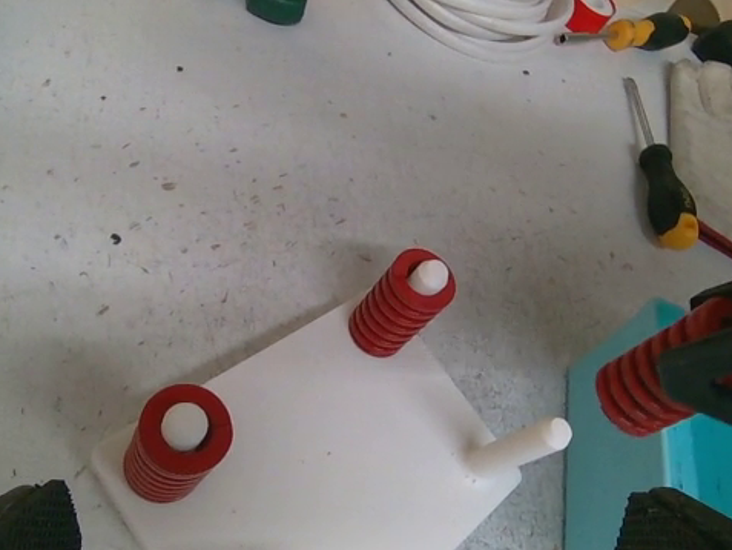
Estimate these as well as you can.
How wide is the red spring at (161, 473), for grasping purposes? (Unit: mm)
27 mm
Using depth, how far is the red spring at (161, 473) from the white base plate at (342, 495)? (Unit: mm)
I'd say 94 mm.
At what distance from the camera does the white base plate appear? (Unit: mm)
Depth: 256 mm.
Tell me the distance from the camera to the red spring at (161, 473). (Unit: mm)
The red spring at (161, 473) sits about 185 mm away.
Say the depth of the screwdriver at (672, 218). (Unit: mm)
Approximately 434 mm.
